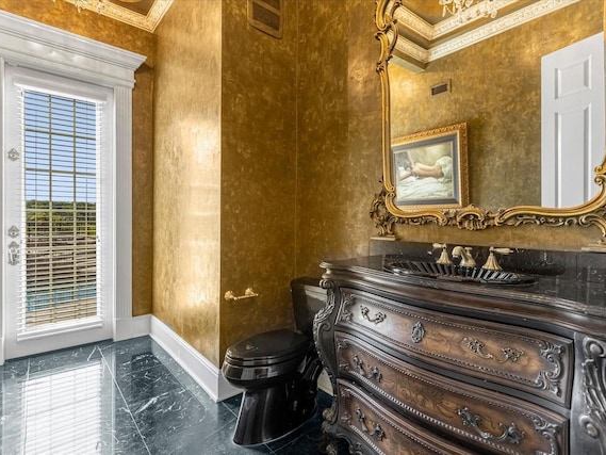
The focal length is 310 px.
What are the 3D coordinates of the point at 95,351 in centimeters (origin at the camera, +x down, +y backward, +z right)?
(114, -292, -191)

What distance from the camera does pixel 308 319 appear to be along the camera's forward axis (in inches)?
80.4

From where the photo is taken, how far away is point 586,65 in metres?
1.13

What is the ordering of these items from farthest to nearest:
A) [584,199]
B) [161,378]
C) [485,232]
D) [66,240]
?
[66,240]
[161,378]
[485,232]
[584,199]

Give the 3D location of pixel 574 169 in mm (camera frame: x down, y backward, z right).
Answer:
(-230, -1167, 1084)

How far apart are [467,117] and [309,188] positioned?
117cm

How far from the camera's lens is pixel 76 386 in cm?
231

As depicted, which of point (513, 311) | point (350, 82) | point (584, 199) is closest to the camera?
point (513, 311)

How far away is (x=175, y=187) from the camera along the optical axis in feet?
9.19

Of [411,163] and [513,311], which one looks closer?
[513,311]

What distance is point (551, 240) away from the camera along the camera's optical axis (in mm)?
1226

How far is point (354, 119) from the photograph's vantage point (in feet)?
6.63

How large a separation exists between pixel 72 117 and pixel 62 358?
220 cm

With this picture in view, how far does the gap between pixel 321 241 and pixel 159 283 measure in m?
1.89

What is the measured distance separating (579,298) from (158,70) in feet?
12.3

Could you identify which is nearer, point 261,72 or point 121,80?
point 261,72

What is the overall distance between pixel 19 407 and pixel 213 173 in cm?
195

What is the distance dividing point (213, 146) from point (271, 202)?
0.56 meters

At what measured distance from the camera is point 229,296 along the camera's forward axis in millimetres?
2089

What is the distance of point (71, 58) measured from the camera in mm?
2866

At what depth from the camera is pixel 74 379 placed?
2.41 metres

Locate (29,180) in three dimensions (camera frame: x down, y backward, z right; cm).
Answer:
(-41, -281, -240)

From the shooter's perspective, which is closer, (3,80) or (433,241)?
(433,241)
